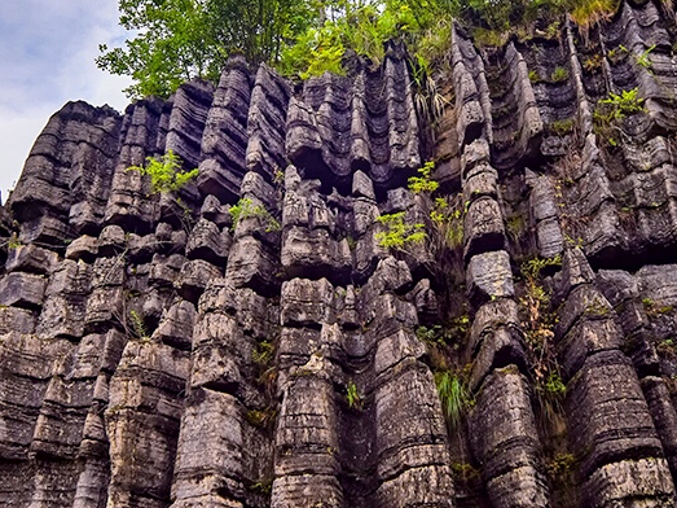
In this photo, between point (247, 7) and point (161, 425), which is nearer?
point (161, 425)

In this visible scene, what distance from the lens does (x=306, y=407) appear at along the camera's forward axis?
11.1 metres

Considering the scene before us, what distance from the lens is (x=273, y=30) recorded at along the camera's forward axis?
20.6 meters

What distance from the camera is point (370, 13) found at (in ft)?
66.2

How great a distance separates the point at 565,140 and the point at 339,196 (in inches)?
201

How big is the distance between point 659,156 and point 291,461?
8.84 meters

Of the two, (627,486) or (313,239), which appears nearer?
(627,486)

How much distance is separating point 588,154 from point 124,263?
10.2 meters

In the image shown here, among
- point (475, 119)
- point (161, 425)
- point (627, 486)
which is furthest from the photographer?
point (475, 119)

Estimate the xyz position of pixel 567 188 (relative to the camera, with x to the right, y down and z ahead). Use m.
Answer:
(4.65, -1.44, 13.65)

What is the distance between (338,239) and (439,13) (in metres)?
8.72

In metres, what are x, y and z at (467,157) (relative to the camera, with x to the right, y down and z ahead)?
(2.76, -2.17, 14.17)

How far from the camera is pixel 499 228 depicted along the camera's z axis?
12.7 meters

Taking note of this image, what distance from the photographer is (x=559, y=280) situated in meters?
12.3

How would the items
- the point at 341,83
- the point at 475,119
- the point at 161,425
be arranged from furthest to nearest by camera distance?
1. the point at 341,83
2. the point at 475,119
3. the point at 161,425

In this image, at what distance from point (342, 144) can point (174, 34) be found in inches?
331

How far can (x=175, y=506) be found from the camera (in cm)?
1072

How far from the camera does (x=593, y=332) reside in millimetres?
10887

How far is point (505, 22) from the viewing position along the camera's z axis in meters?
17.8

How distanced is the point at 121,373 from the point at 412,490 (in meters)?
5.36

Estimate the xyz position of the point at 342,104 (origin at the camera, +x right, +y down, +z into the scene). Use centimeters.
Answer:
(9, -413, 1746)

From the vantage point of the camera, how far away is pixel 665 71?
1396 centimetres

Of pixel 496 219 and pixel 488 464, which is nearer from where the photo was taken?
pixel 488 464
